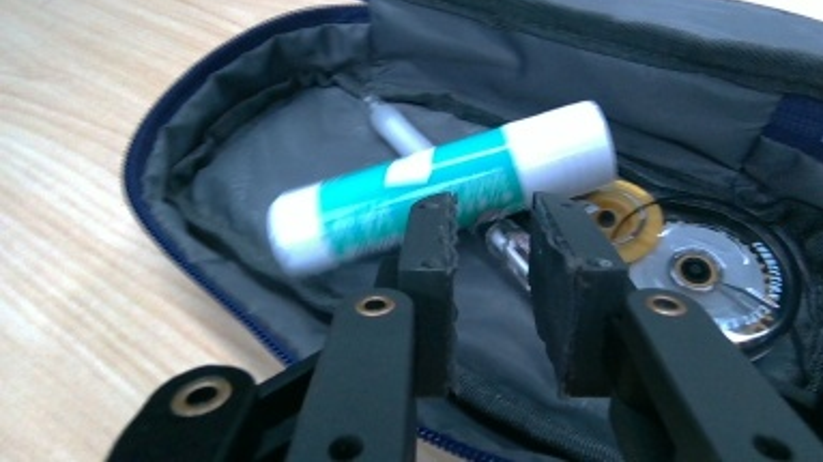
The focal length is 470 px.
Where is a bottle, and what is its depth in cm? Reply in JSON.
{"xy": [336, 220], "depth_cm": 13.2}
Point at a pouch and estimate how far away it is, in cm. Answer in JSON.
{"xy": [744, 93], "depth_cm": 12.8}
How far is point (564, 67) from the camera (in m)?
0.156
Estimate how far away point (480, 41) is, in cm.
17.1
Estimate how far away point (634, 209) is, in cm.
14.3
